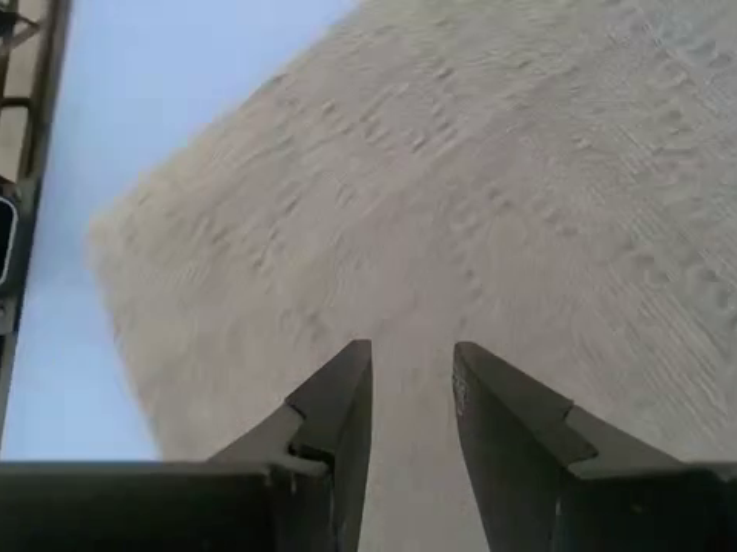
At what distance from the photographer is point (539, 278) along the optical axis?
0.149 m

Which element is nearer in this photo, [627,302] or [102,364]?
[627,302]

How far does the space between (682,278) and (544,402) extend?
85mm

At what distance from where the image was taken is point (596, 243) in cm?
14.5

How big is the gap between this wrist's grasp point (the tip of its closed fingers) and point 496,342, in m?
0.050

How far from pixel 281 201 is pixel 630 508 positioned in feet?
0.556

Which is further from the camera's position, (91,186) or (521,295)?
(91,186)

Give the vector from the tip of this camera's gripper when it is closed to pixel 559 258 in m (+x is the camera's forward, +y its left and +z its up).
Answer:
(0.039, -0.048, 0.024)

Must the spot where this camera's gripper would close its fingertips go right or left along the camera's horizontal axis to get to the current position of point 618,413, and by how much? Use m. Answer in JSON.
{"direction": "right", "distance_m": 0.058}

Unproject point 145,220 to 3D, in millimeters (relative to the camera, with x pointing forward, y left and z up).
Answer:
(225, 102, 26)

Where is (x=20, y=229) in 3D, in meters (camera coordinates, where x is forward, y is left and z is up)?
(0.242, 0.173, 0.023)

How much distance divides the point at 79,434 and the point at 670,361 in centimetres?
22.2

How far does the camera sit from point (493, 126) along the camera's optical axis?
0.553 feet

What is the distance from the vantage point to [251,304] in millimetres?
189

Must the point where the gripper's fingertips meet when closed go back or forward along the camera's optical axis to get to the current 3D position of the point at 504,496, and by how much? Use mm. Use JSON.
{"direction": "back", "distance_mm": 34}

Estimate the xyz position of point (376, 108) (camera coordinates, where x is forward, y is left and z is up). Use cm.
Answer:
(19.0, -0.3, 6.4)

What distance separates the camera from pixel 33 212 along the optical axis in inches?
10.06

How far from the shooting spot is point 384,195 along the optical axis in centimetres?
17.9

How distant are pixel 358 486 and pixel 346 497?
0.015 m

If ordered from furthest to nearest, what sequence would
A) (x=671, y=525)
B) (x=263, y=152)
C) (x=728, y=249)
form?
(x=263, y=152) > (x=728, y=249) > (x=671, y=525)

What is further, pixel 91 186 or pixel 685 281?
pixel 91 186

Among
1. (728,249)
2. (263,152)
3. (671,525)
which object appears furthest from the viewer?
(263,152)

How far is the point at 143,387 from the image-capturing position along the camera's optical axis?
0.656ft

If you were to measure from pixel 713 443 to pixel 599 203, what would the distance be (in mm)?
70

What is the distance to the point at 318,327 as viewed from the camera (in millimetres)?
175

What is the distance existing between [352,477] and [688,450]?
0.097 meters

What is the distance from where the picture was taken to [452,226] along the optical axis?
0.166 meters
